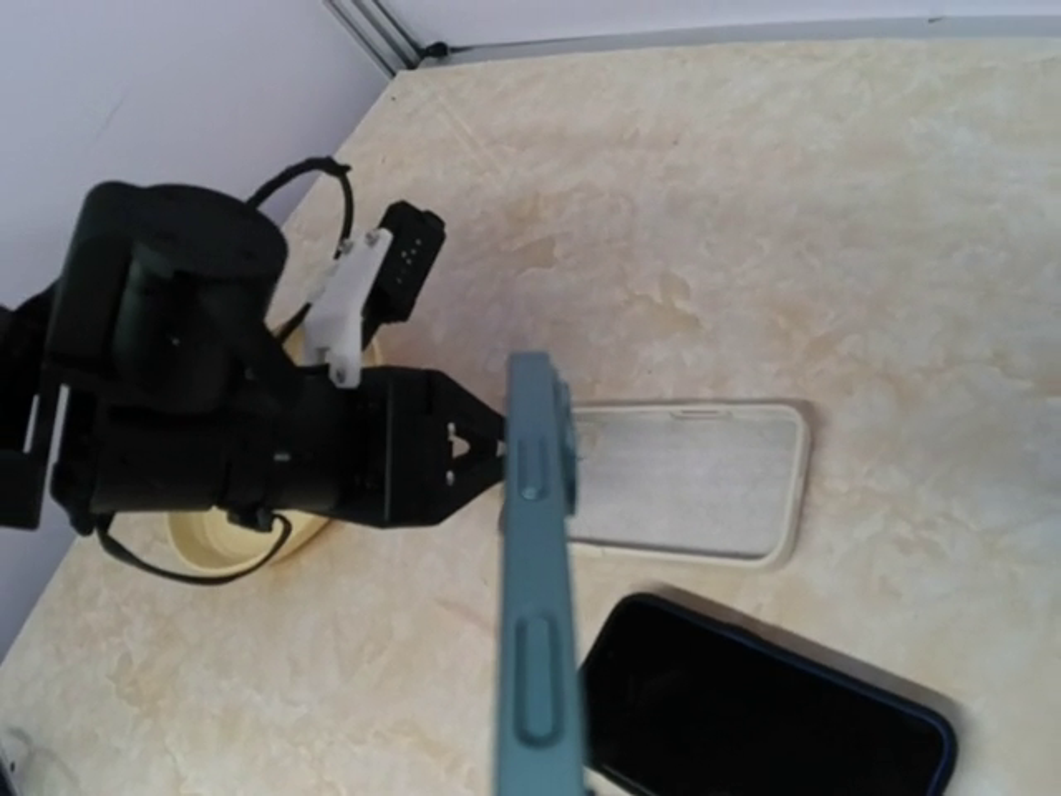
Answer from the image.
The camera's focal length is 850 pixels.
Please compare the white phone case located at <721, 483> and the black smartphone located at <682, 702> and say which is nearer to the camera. The closer one is the black smartphone.
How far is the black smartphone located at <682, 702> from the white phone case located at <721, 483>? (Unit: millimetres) About 101 mm apart.
